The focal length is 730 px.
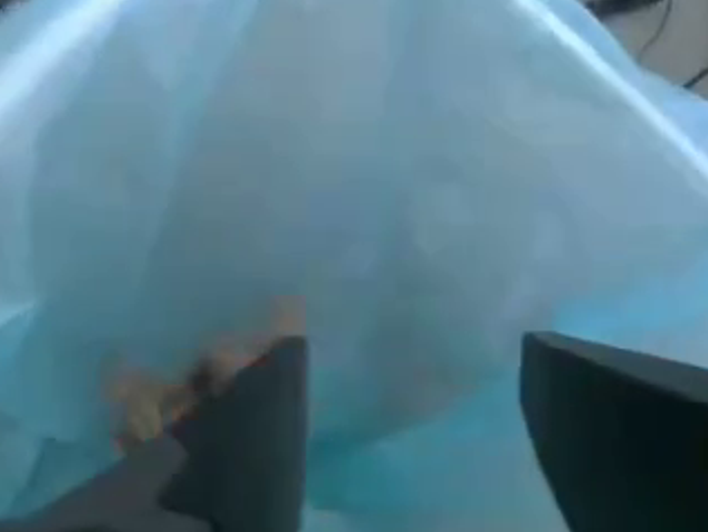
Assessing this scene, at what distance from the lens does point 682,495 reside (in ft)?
0.211

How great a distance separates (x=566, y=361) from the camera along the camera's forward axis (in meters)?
0.091

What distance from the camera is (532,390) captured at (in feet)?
0.338

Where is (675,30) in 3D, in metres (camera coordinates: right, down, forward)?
(0.852, -0.626, 1.894)

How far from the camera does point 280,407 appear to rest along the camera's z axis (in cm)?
8.8

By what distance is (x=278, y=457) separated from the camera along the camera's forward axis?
0.286 ft

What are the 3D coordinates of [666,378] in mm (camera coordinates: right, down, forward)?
(32, 11, 75)

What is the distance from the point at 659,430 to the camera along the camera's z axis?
7.0cm

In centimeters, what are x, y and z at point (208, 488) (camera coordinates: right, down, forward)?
(-1.3, 2.0, 6.7)

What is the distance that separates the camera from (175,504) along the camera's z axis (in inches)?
2.47

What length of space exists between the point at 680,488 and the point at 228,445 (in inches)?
1.66

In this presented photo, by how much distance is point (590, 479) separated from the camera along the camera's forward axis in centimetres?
8.2

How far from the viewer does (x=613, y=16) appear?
5.897 feet
